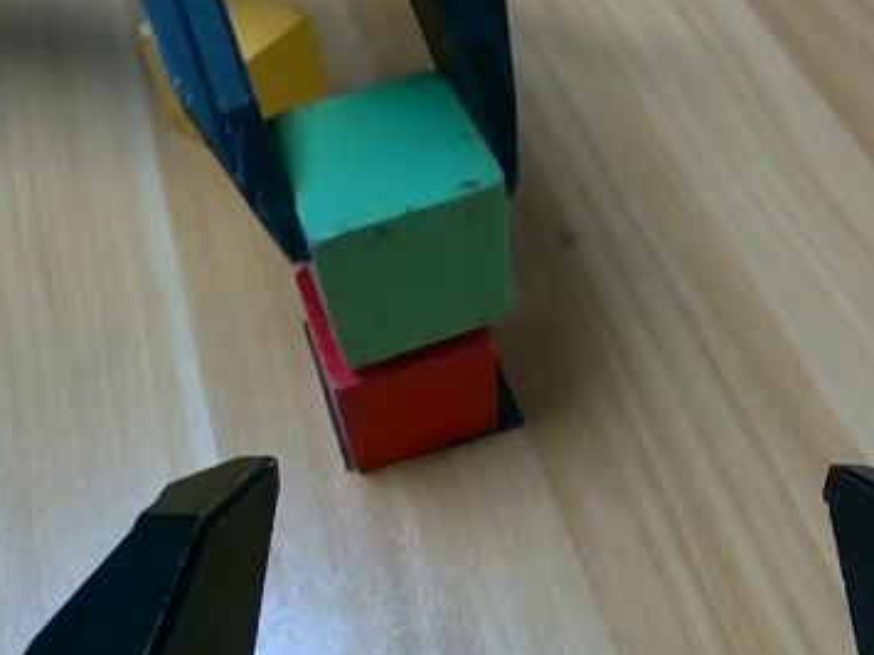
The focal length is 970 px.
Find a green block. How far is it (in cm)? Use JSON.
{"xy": [400, 190], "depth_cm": 19.6}
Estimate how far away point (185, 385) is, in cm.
26.9
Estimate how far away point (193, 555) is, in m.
0.10
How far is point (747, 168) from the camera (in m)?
0.30
